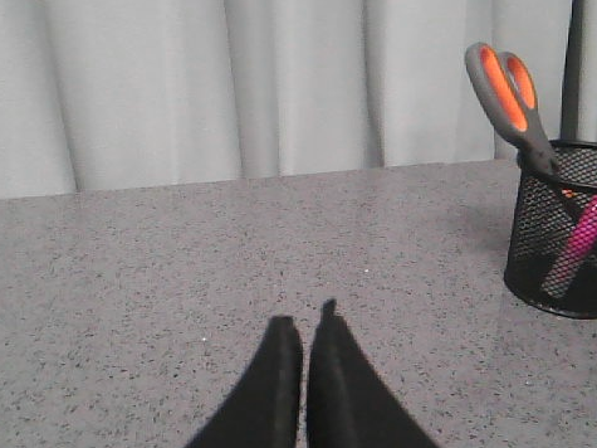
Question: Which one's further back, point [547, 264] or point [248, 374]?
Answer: point [547, 264]

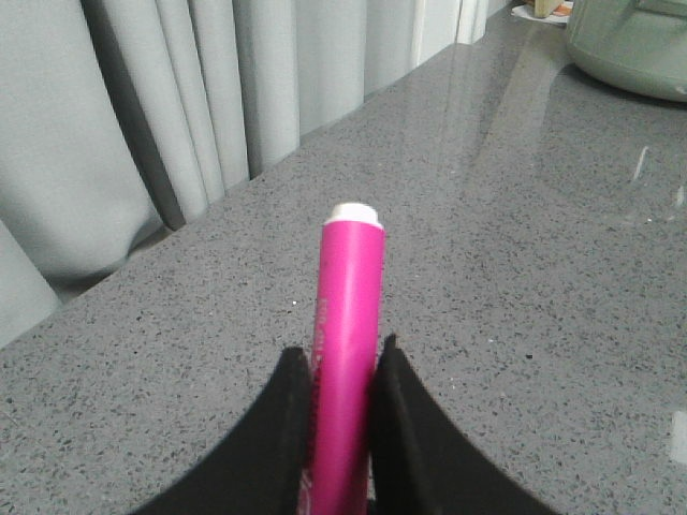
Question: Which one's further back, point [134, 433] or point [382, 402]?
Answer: point [134, 433]

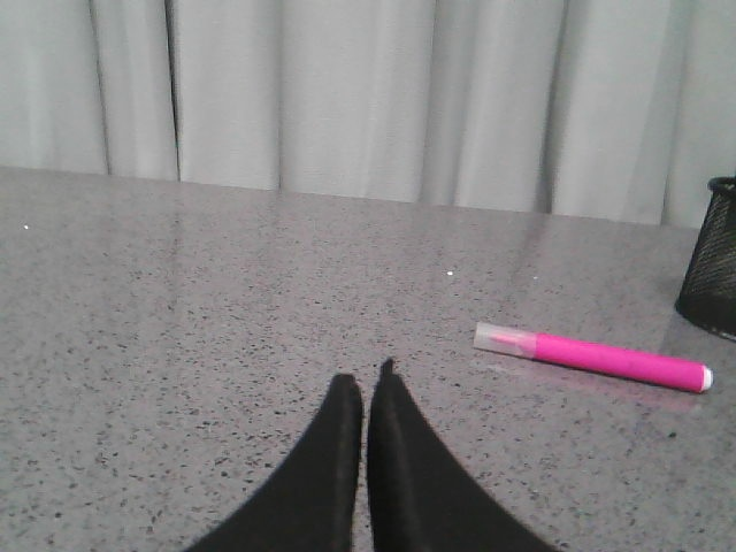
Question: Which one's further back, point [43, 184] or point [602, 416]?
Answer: point [43, 184]

